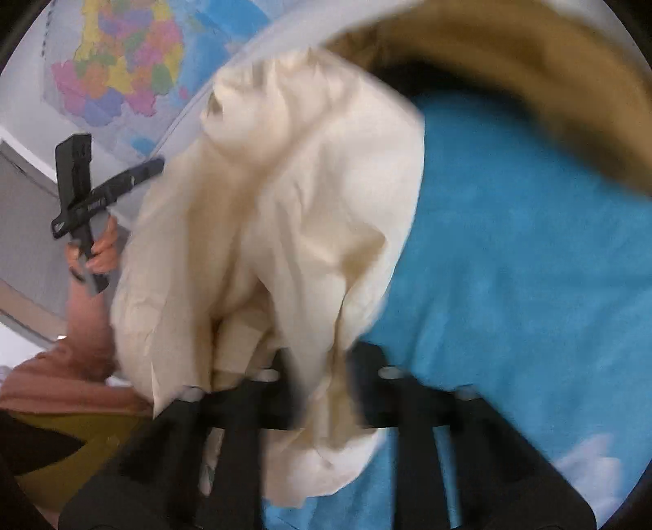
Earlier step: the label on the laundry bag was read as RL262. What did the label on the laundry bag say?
The label on the laundry bag said RL262.
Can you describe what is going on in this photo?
A black gripper is holding up a crumpled cream cloth above a bright blue fabric surface. At the left, a person in a pinkish-brown sleeve is holding a black device, and a colorful map is visible near the top. A brown cloth lies in the upper right.
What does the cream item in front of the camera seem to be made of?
Soft fabric
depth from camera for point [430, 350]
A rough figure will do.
around 12 cm
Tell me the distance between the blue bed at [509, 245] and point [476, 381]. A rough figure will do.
around 8 cm
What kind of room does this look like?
Probably a bedroom
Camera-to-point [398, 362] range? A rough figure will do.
around 13 cm
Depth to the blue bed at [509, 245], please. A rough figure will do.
around 12 cm
